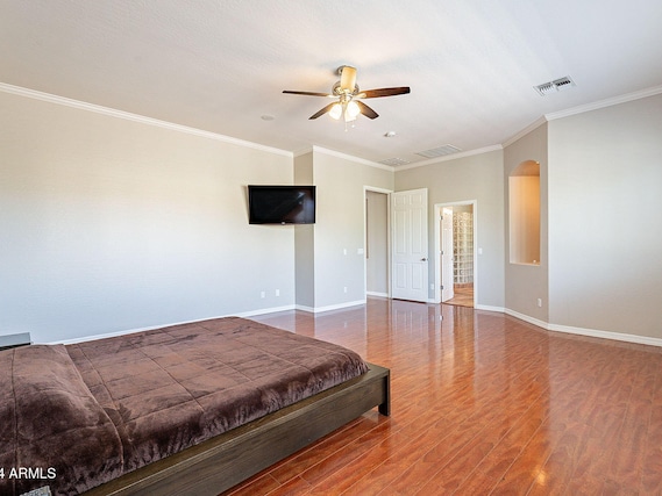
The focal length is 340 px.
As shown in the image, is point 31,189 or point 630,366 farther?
point 31,189

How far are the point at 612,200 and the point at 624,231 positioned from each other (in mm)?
422

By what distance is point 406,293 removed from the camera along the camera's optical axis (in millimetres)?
7463

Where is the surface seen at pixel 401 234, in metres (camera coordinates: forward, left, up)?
(7.56, -1.61, 0.31)

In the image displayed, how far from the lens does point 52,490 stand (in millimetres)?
1219

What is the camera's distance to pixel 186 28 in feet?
9.35

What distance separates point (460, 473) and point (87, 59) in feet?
14.8

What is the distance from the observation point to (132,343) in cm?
266

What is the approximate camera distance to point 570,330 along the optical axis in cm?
454

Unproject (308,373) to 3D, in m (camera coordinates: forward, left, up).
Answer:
(2.08, 0.13, -0.77)

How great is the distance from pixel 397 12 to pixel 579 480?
10.8 ft

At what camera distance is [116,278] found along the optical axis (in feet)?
15.1

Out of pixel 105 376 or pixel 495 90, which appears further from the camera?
pixel 495 90

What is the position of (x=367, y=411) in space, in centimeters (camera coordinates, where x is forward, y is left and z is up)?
(241, -26, -117)

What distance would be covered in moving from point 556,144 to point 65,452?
576cm

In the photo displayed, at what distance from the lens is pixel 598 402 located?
2537 mm

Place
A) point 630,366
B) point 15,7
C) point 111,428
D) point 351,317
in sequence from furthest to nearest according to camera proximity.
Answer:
1. point 351,317
2. point 630,366
3. point 15,7
4. point 111,428

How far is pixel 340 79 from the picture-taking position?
11.7 ft

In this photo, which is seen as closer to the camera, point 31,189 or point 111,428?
point 111,428

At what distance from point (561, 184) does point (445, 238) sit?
3.12 meters

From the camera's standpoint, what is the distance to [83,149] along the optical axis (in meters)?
4.37

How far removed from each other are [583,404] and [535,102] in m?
3.58

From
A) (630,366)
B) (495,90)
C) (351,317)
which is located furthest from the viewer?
(351,317)
